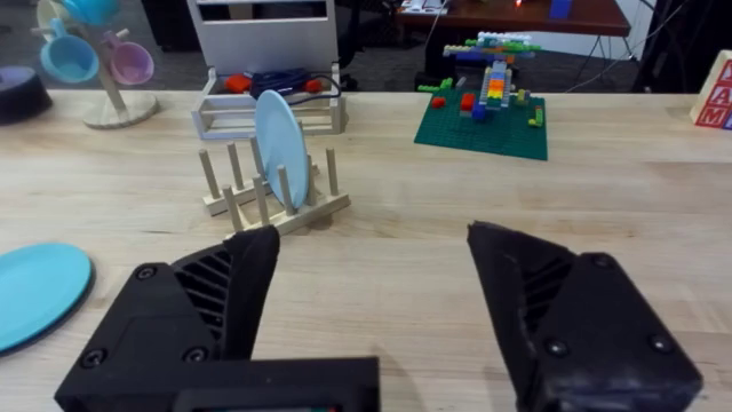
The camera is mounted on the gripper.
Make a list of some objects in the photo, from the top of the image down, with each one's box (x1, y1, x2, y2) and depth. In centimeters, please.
brown desk: [397, 0, 631, 87]; 123.3 cm
wooden mug tree: [31, 0, 159, 129]; 59.4 cm
blue cup: [40, 18, 100, 84]; 51.8 cm
pink cup: [104, 31, 154, 85]; 58.1 cm
lego brick model: [415, 32, 548, 160]; 56.3 cm
white wooden crate: [191, 63, 345, 140]; 54.6 cm
black tape roll: [0, 66, 51, 125]; 58.7 cm
green lego baseplate: [414, 89, 548, 160]; 53.7 cm
light blue plate: [255, 90, 310, 208]; 39.7 cm
brown desk: [0, 90, 732, 412]; 36.5 cm
wooden letter block: [697, 106, 727, 128]; 53.5 cm
light blue plate: [0, 243, 93, 354]; 36.0 cm

